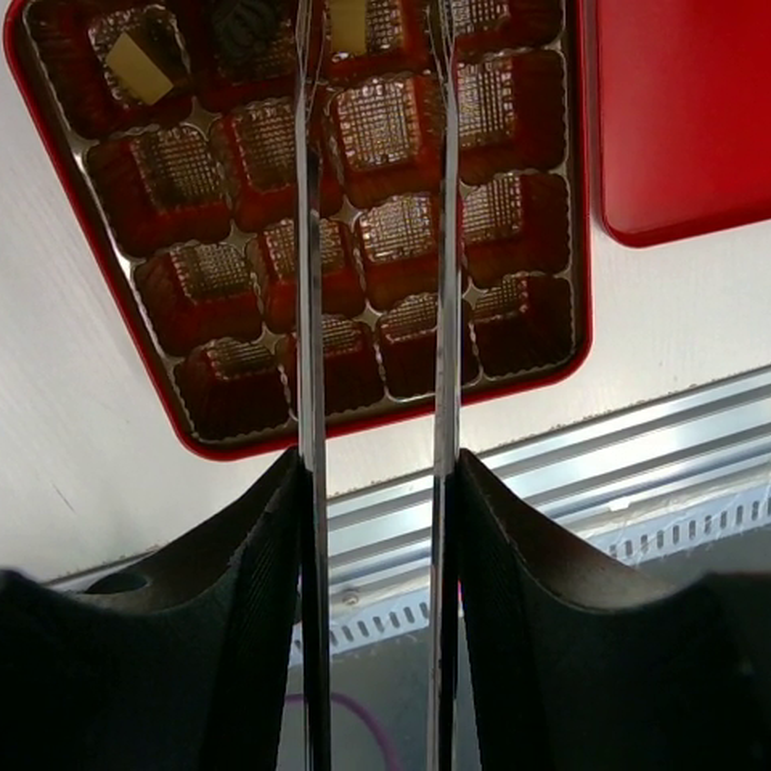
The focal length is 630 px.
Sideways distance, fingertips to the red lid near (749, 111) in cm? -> Right 16.9 centimeters.
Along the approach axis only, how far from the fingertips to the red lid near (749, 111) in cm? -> 19.8 centimeters.
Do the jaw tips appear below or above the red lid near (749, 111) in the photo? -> Below.
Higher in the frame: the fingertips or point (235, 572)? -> The fingertips.
